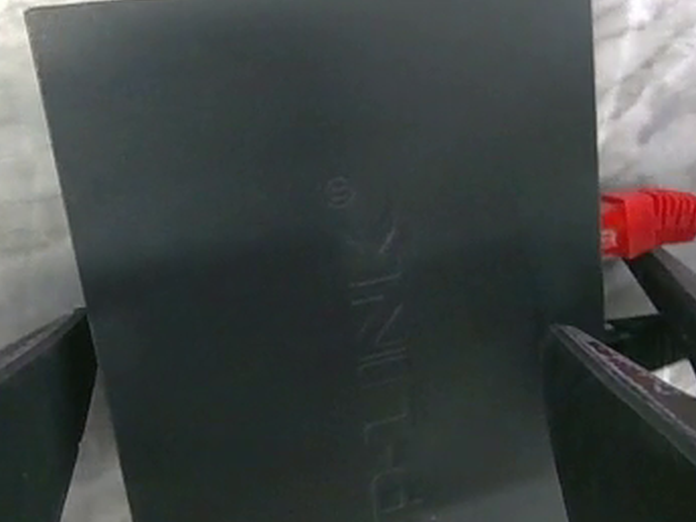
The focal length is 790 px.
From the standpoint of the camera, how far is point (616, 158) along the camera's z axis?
0.19 m

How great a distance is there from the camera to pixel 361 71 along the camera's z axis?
0.13m

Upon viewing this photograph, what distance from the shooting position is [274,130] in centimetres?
13.1

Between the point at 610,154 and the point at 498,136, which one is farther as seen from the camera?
the point at 610,154

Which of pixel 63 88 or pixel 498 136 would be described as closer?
pixel 63 88

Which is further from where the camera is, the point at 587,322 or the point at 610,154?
the point at 610,154

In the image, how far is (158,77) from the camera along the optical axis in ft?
0.40

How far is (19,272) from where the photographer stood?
148 mm

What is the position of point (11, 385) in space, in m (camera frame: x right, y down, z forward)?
(-0.048, 0.018, 0.112)

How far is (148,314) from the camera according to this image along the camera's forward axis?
13.1 centimetres

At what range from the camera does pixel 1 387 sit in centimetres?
11.0

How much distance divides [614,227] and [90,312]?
112 millimetres

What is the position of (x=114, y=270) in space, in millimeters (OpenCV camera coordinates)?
(-38, 1, 128)

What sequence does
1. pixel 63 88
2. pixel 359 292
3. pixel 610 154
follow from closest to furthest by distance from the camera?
1. pixel 63 88
2. pixel 359 292
3. pixel 610 154

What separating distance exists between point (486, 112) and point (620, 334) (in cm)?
6.6

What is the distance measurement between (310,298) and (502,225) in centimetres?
3.9

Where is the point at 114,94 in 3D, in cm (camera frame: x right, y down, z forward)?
(-3.6, -2.6, 12.1)

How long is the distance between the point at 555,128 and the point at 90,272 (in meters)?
0.09

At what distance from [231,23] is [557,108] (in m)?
0.06

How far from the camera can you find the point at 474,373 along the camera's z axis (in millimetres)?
154

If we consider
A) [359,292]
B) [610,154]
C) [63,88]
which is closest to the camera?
[63,88]

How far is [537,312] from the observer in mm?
157
